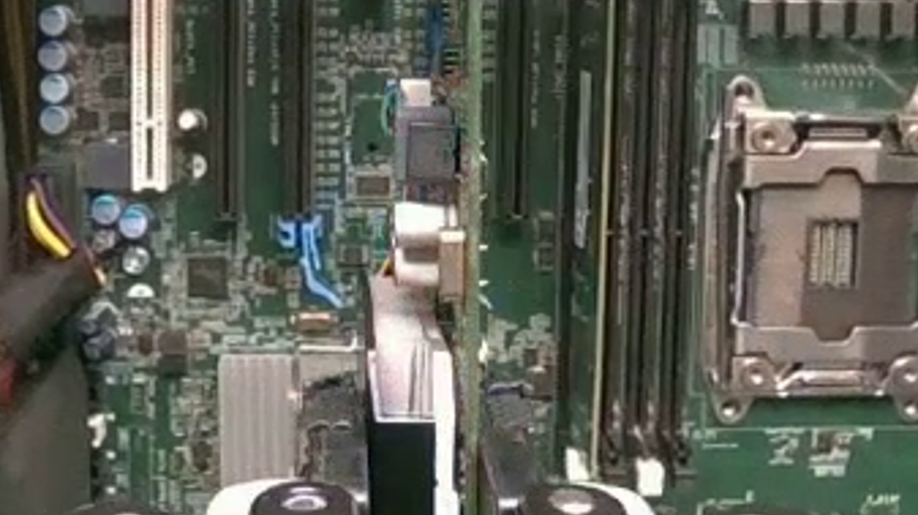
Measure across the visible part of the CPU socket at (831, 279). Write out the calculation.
True size ≈ 8.2 cm
Opposite edges: (830, 395), (834, 114)
Size in the image = √((834 − 830)² + (395 − 114)²) = 281 px
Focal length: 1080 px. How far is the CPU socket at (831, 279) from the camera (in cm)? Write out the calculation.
Depth = focal length × true size ÷ size in the image = 1080 × 8.2 ÷ 281 = 31.5 cm
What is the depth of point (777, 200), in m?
0.309
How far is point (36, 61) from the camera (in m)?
0.297
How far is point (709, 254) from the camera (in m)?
0.311
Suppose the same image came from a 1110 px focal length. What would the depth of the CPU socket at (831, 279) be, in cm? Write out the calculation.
Depth = focal length × true size ÷ size in the image = 1110 × 8.2 ÷ 281 = 32.4 cm
